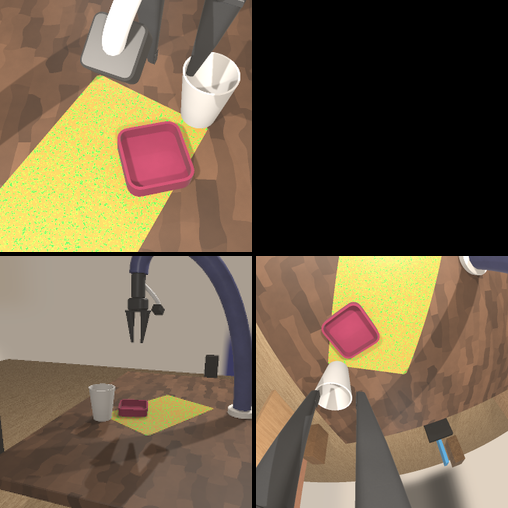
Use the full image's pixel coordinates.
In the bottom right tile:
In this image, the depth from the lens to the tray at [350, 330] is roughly 31.6 cm.
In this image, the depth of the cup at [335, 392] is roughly 35.7 cm.
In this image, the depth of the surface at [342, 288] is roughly 25.6 cm.
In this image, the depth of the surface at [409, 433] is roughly 225.9 cm.
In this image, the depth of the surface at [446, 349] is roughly 38.6 cm.
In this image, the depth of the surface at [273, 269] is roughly 19.0 cm.
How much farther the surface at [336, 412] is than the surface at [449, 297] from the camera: 18.7 cm.
